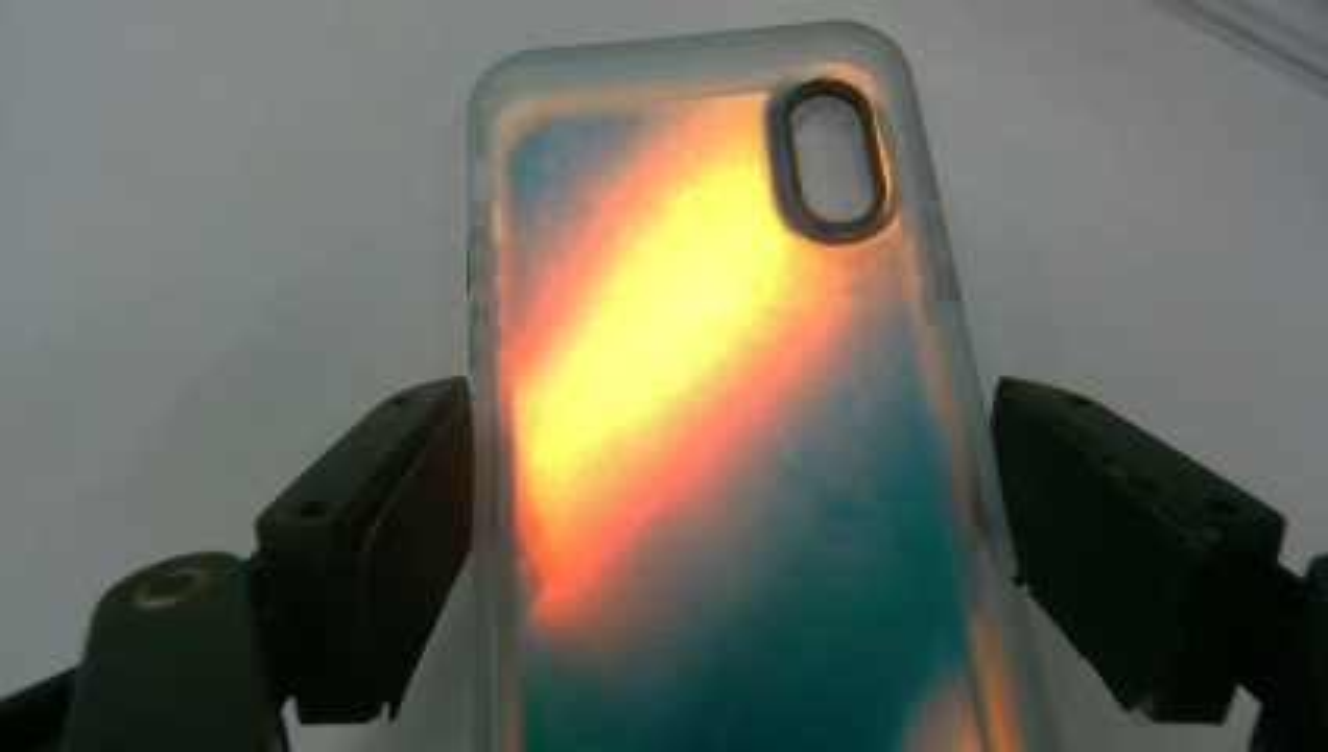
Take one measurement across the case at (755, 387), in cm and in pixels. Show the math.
Real size: about 6.8 cm
Edges: (475, 390), (979, 386)
Size in pixels = sqrt((979 - 475)^2 + (390 - 386)^2) = 504 px
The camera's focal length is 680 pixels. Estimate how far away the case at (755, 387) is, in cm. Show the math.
Distance = focal length * real size / size in pixels = 680 * 6.8 / 504 = 9.2 cm
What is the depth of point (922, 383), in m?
0.09
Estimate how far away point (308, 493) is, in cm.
6.5
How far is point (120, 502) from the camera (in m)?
0.10
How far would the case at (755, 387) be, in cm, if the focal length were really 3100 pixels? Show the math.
Distance = focal length * real size / size in pixels = 3100 * 6.8 / 504 = 41.8 cm
